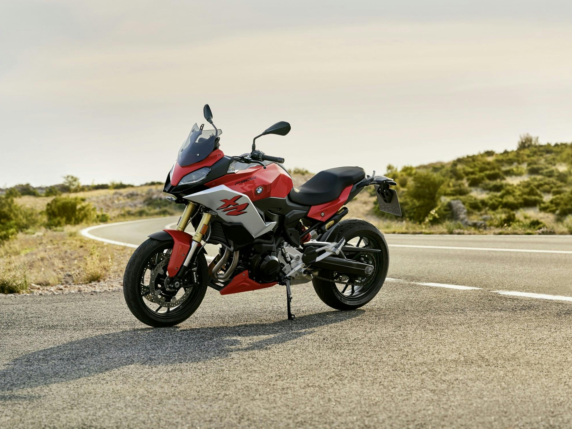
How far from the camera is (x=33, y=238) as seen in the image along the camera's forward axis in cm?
2402

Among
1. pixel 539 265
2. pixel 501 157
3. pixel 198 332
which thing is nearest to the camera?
pixel 198 332

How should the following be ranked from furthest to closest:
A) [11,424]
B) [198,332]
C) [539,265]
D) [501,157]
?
[501,157] > [539,265] > [198,332] > [11,424]

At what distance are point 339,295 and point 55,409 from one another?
134 inches

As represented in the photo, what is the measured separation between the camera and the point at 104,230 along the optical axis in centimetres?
2862

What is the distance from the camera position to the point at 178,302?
5918mm

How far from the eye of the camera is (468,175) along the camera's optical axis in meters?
45.7

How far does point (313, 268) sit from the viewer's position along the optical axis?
21.2 feet

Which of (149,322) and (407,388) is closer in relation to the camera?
(407,388)

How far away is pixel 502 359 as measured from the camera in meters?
4.50

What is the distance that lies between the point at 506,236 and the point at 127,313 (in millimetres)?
12437

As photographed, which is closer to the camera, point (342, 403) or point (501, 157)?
point (342, 403)

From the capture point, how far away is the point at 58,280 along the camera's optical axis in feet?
34.0

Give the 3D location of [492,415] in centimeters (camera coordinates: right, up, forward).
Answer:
(108, -106, 343)

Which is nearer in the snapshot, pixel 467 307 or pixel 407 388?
pixel 407 388

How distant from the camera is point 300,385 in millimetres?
4064

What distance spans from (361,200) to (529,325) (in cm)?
3838

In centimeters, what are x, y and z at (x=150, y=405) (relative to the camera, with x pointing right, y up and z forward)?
(-76, -108, 377)

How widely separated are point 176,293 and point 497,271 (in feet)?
17.9

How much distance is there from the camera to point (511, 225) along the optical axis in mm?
23639

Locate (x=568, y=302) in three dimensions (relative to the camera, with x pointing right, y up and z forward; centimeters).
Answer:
(294, -92, 675)

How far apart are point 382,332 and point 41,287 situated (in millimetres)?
5956

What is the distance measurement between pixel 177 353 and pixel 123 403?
3.79 feet
